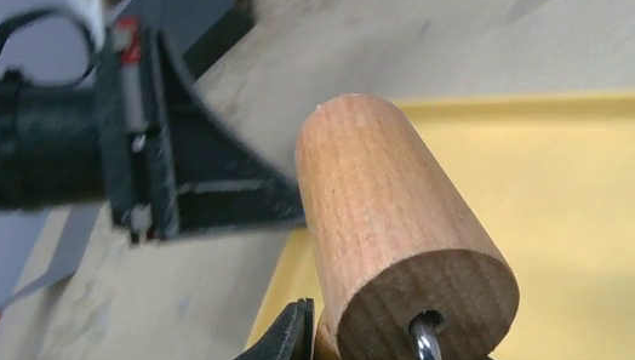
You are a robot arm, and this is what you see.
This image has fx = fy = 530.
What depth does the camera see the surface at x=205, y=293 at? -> 34.2 cm
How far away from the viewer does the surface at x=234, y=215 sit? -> 26.5 cm
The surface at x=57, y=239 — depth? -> 57.3 cm
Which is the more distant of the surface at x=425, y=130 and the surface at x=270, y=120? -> the surface at x=270, y=120
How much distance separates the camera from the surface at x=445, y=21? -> 29.3 cm
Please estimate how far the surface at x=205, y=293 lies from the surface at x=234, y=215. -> 10.0 cm
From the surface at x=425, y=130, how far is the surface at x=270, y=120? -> 14.1 cm
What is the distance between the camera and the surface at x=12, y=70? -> 24.7 cm
